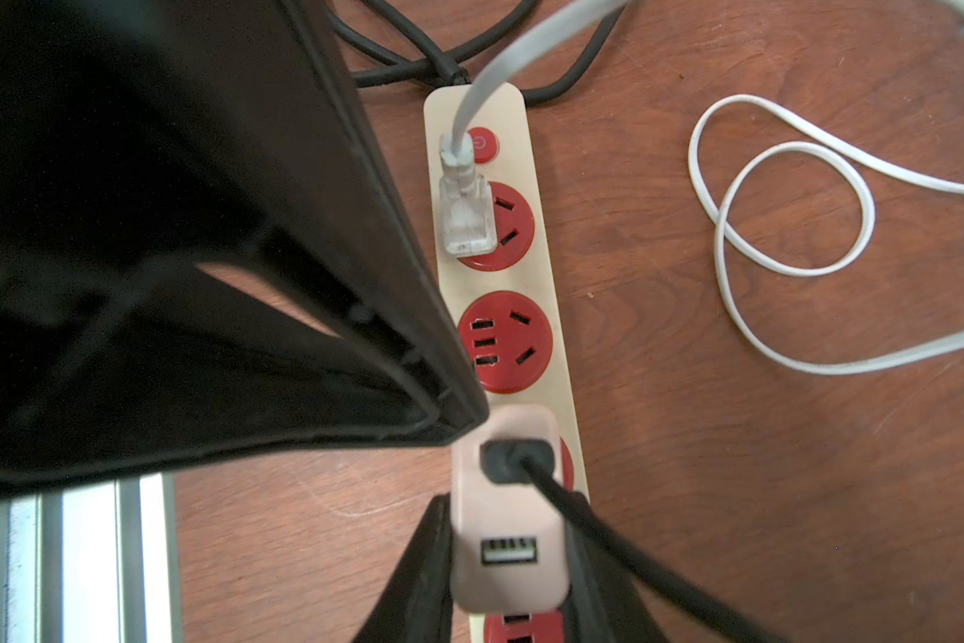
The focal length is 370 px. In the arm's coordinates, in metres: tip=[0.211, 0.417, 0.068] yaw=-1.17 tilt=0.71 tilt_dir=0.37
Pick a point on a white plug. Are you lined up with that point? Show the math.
White plug: at (471, 232)
Spot straight below the gripper: (513, 518)
Gap right in the image ~ -0.015 m
Gap up in the image ~ 0.085 m
Image right, in the arm's axes = (cos(yaw), sin(yaw)) = (cos(-1.17), sin(-1.17)) = (0.390, -0.921)
Image up, in the arm's axes = (-sin(yaw), cos(yaw)) = (0.921, 0.390)
Move = gap right * image right + gap up * image up = -0.015 * (0.390, -0.921) + 0.085 * (0.921, 0.390) = (0.072, 0.047) m
Goal = tip + move = (0.211, 0.417) + (0.072, 0.047) = (0.283, 0.464) m
Length of the move = sqrt(0.072**2 + 0.047**2) = 0.086 m
Lined up (within 0.02 m)? 0.086 >= 0.02, so no
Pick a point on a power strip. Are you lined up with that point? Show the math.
Power strip: at (501, 142)
Spot straight below the gripper: (513, 518)
Gap right in the image ~ -0.005 m
Gap up in the image ~ 0.129 m
Image right, in the arm's axes = (cos(yaw), sin(yaw)) = (cos(-1.17), sin(-1.17)) = (0.390, -0.921)
Image up, in the arm's axes = (-sin(yaw), cos(yaw)) = (0.921, 0.390)
Move = gap right * image right + gap up * image up = -0.005 * (0.390, -0.921) + 0.129 * (0.921, 0.390) = (0.117, 0.055) m
Goal = tip + move = (0.211, 0.417) + (0.117, 0.055) = (0.328, 0.472) m
Length of the move = sqrt(0.117**2 + 0.055**2) = 0.129 m
Lined up (within 0.02 m)? 0.129 >= 0.02, so no
